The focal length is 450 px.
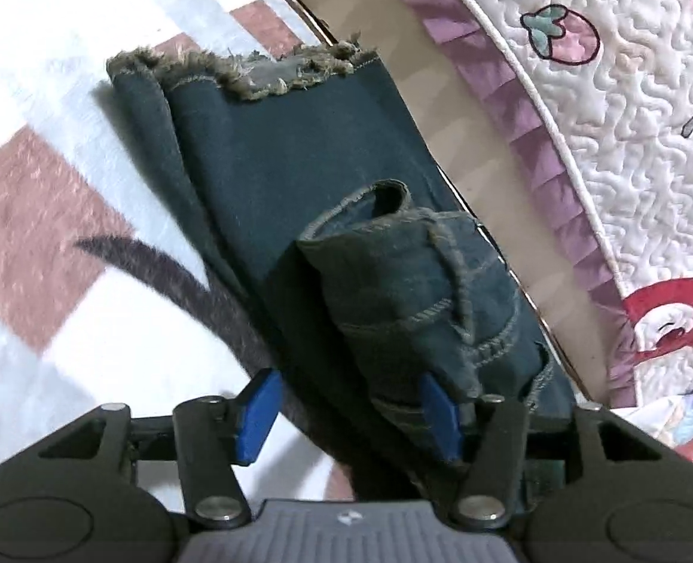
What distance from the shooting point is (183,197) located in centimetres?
18.1

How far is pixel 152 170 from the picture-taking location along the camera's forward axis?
0.584 feet

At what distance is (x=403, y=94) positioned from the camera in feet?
1.394

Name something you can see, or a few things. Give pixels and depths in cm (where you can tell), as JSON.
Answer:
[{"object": "dark blue jeans", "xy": [295, 169], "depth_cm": 23.1}, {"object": "frayed hem", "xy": [247, 69]}, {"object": "checked blanket", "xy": [2, 228], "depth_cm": 11.5}, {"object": "white quilt", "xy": [641, 103], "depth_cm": 36.1}]

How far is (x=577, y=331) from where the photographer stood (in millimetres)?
564

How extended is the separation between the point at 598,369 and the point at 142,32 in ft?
2.271

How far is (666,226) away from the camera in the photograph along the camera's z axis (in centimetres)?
43.7

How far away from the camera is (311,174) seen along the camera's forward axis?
240mm

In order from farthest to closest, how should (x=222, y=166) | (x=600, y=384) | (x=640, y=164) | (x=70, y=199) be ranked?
(x=600, y=384) > (x=640, y=164) > (x=222, y=166) > (x=70, y=199)

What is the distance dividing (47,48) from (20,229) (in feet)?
0.312

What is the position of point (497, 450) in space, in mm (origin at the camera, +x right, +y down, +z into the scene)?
(29, 32, 78)

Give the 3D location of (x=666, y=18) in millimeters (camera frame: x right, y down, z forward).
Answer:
(318, -261, 299)

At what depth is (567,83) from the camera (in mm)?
372

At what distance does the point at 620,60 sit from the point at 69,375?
0.489 m

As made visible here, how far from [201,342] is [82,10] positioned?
18.1 centimetres

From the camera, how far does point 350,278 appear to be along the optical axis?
178 millimetres

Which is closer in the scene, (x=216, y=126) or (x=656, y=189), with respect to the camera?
(x=216, y=126)

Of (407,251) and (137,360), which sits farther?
(407,251)
